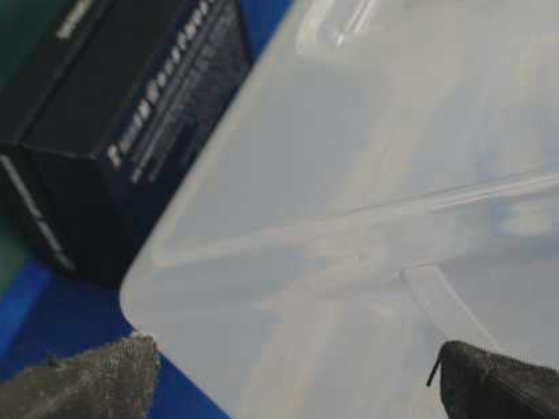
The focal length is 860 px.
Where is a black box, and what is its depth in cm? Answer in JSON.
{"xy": [93, 135], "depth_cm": 31.1}
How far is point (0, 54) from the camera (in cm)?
36.2
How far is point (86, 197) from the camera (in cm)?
32.8
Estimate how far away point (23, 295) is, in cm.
39.3
